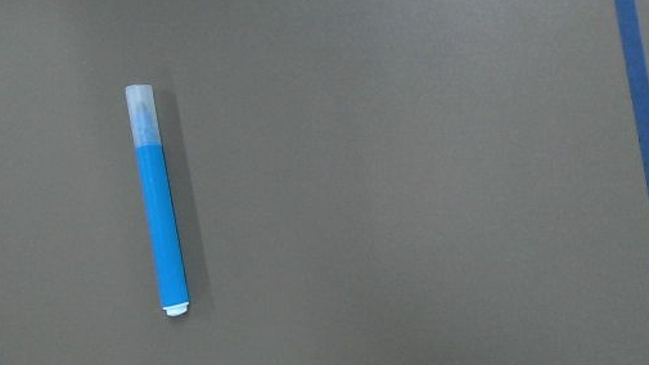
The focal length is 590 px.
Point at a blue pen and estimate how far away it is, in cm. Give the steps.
Pixel: (171, 280)
Opposite edges: (136, 85), (177, 315)
Span in pixels = sqrt((177 - 136)**2 + (315 - 85)**2) = 234 px
Actual span ~ 13.4 cm
Distance = focal length * actual span / span in pixels = 590 * 13.4 / 234 = 33.8 cm
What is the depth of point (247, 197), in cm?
34.2
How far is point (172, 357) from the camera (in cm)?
34.9
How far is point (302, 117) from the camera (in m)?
0.337
